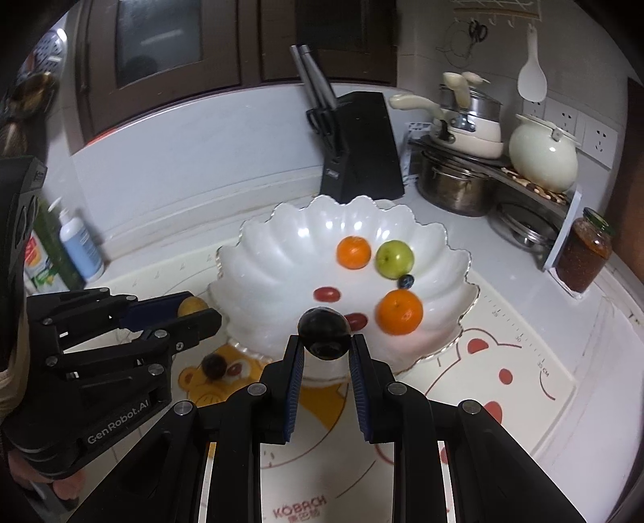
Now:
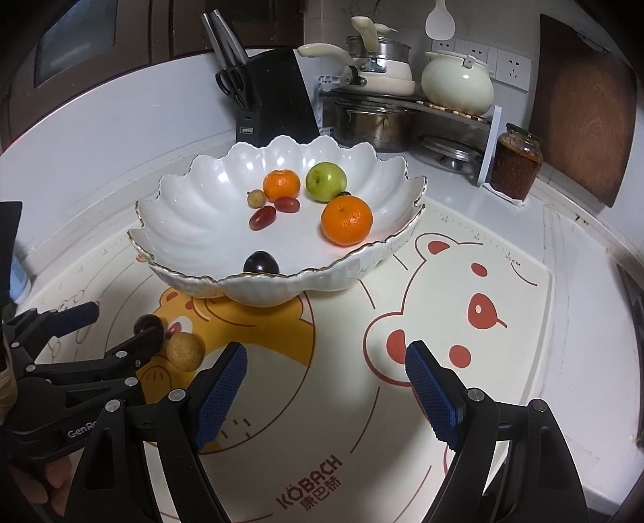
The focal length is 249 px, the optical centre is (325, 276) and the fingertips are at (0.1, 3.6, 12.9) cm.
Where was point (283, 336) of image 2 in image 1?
[319, 401]
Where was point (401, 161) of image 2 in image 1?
[466, 257]
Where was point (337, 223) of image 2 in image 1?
[390, 316]
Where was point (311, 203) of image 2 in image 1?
[377, 276]
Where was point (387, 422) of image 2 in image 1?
[369, 492]
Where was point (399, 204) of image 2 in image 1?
[451, 305]
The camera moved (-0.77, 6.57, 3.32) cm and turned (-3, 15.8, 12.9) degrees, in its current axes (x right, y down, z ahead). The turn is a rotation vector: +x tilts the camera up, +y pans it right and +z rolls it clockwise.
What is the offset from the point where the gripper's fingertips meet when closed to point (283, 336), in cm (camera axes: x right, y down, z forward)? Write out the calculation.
Match in image 1: (319, 401)
Lens distortion: too large to triangulate
Estimated depth ~ 17.5 cm
Right of the camera ~ -3.1 cm
Down from the camera ~ 4.4 cm
From the fingertips = (right, down, depth) - fingertips = (-3.1, 4.4, 17.5) - (0.1, 3.6, 12.9) = (-3.2, 0.8, 4.6) cm
Between the fingers? no
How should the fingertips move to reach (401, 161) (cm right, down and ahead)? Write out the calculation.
Match in image 1: (466, 257)
Lens distortion: too large to triangulate
Estimated depth ~ 24.6 cm
Right of the camera ~ 8.5 cm
Down from the camera ~ -12.8 cm
From the fingertips = (right, down, depth) - fingertips = (8.5, -12.8, 24.6) - (0.1, 3.6, 12.9) = (8.4, -16.4, 11.7) cm
Between the fingers? no
